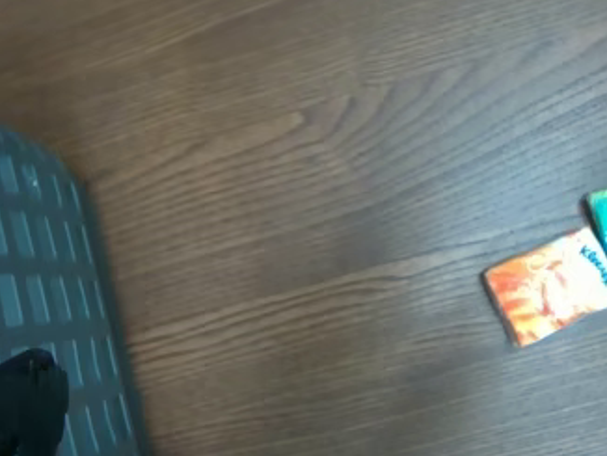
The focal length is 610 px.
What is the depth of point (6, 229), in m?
0.307
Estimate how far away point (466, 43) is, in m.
0.439
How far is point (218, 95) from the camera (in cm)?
45.0
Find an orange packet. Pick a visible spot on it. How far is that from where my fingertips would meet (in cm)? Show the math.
Where the fingertips would meet: pixel (379, 384), depth: about 9.5 cm
Orange packet: pixel (555, 283), depth: about 37.4 cm
Forward = object depth - fingertip depth = 37.4 - 9.5 = 27.9 cm
Right of the fingertips: about 10.6 cm
Down from the fingertips: about 3.6 cm
Total distance = sqrt(forward^2 + right^2 + down^2) = sqrt(27.9^2 + 10.6^2 + 3.6^2) = 30.1 cm
